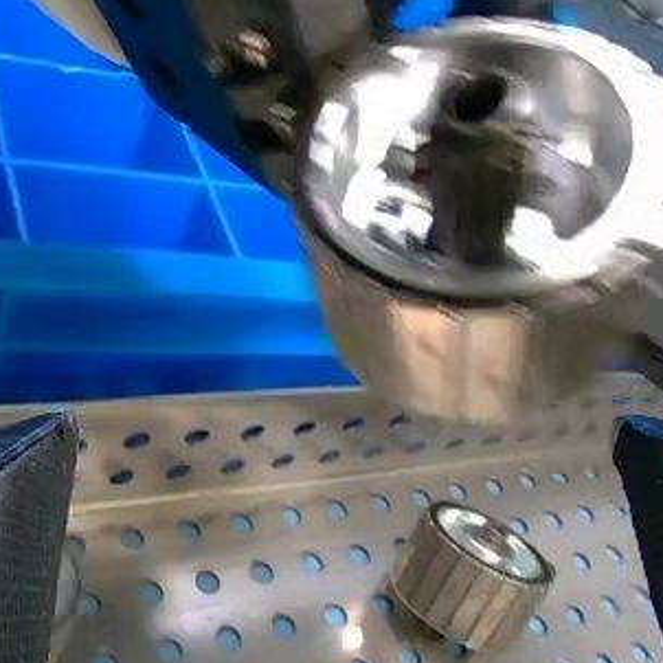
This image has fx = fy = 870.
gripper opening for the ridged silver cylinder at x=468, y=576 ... 3.2 centimeters.
